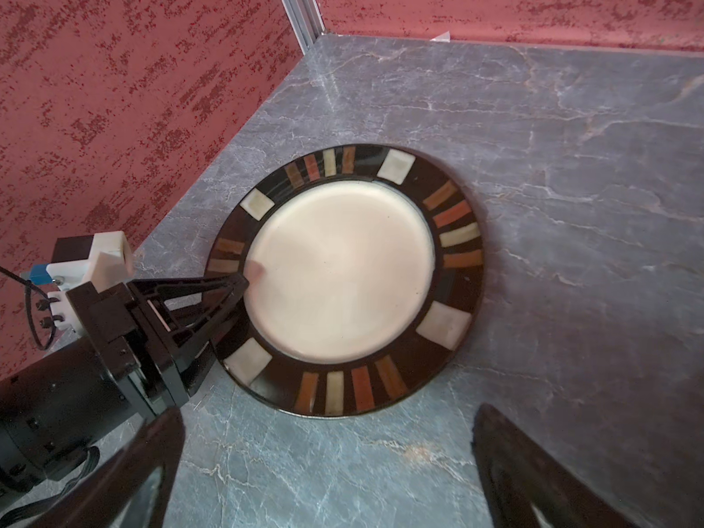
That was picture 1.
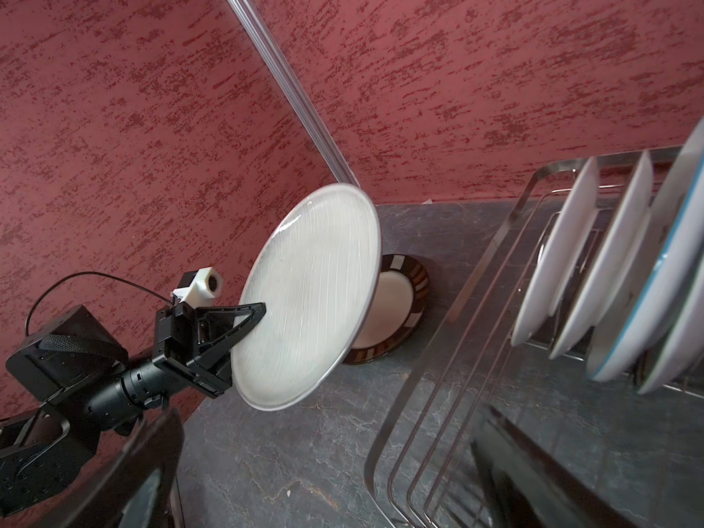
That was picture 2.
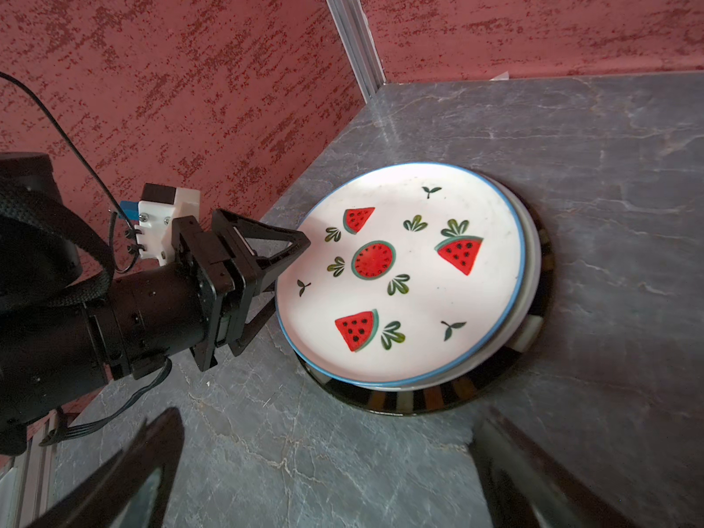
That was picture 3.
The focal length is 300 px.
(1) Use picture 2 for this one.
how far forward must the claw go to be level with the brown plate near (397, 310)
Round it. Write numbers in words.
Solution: thirty-four centimetres
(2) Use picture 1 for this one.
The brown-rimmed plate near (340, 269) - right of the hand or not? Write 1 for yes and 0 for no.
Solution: 1
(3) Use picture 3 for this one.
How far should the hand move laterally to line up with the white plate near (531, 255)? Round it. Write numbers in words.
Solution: fourteen centimetres right
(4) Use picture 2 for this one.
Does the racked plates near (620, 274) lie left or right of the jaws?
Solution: right
